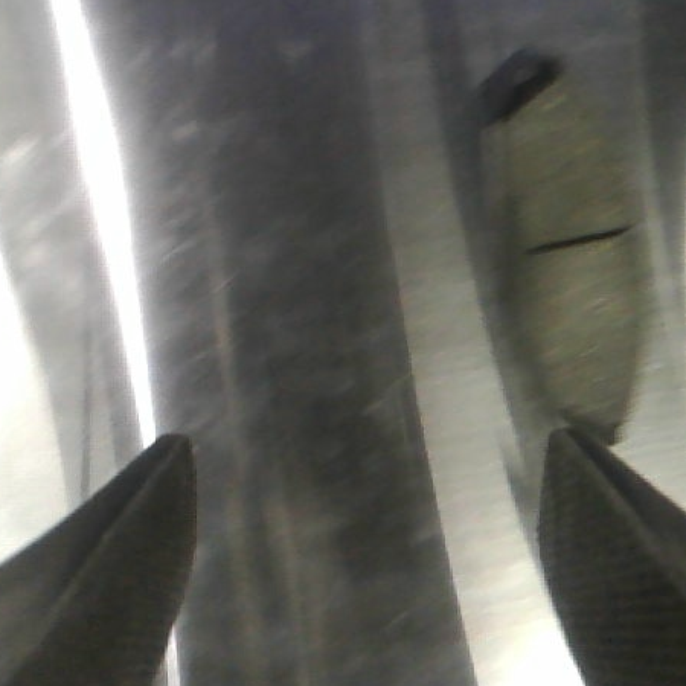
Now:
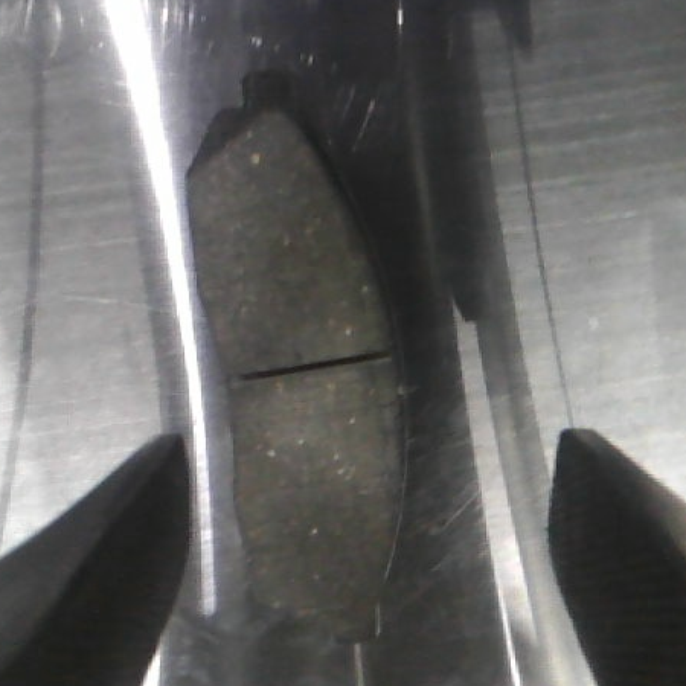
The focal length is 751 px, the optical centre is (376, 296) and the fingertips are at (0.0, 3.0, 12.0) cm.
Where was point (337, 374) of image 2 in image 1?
[599, 245]
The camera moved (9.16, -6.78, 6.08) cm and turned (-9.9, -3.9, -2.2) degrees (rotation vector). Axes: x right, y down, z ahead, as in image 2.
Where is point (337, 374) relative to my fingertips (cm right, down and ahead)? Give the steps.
Match in image 1: (599, 245)
Lens distortion: small
Corrected for the turn = (599, 245) rotated by (9.9, 3.9, 2.2) degrees = (667, 119)
Parallax in x = 667 - 337 = 330 px
Pixels from centre = 667 - 376 = 291 px
Depth = (focal length × move right - pixels from centre × move ahead) / parallax = (751 × 9.16 - 291 × 6.08) / 330 = (6879.16 - 1769.28) / 330 = 5109.88 / 330 = 15.5 cm
Right of the camera = (x - centre x) × depth / focal length = (337 - 376) × 15.5 / 751 = -0.8 cm
Down from the camera = (y - centre y) × depth / focal length = (374 - 296) × 15.5 / 751 = 1.6 cm
Offset = (right, down, depth) - fingertips = (-0.8, 1.6, 15.5) - (0.0, 3.0, 12.0) = (-0.8, -1.4, 3.5) cm
If I closed now, would that point be between the fingertips? no
